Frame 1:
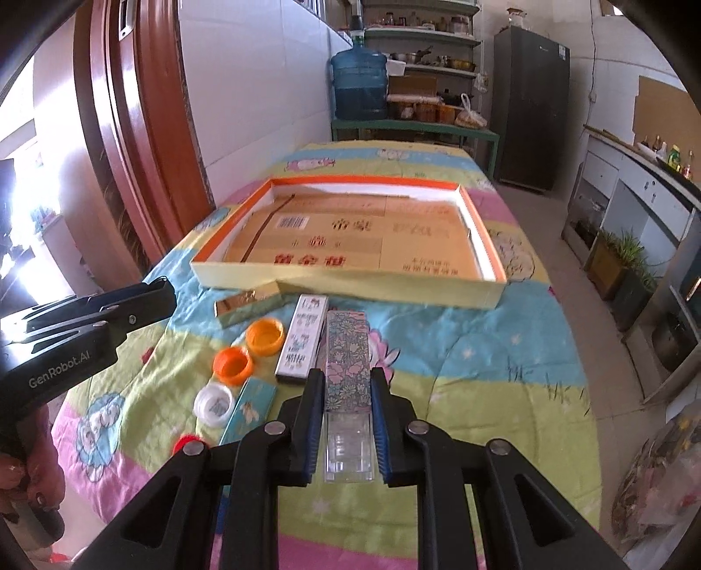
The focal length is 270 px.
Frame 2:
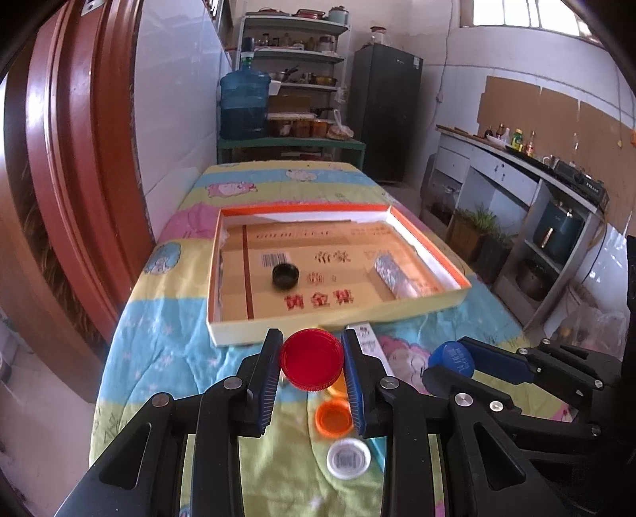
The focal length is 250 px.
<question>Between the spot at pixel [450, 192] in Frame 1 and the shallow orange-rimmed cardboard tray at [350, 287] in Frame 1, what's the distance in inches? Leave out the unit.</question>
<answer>9.9</answer>
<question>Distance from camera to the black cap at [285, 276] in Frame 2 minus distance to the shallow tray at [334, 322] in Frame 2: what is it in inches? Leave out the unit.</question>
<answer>1.9</answer>
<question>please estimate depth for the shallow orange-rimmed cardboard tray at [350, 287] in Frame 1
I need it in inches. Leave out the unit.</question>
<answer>9.0</answer>
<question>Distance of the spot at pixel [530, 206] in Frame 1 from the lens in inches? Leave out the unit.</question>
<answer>61.8</answer>
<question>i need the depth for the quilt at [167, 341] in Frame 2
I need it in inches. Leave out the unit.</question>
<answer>7.9</answer>
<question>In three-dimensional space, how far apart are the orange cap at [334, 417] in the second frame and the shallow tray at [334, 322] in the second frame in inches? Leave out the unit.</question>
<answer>3.4</answer>
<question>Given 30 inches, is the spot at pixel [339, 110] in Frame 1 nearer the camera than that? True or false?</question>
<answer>False.</answer>
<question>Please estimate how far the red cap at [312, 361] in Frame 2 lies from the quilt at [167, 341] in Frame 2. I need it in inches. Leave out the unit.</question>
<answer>6.6</answer>
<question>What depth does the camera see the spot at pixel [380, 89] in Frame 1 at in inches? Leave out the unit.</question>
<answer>37.8</answer>
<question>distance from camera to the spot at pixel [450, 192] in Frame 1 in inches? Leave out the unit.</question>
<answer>14.1</answer>
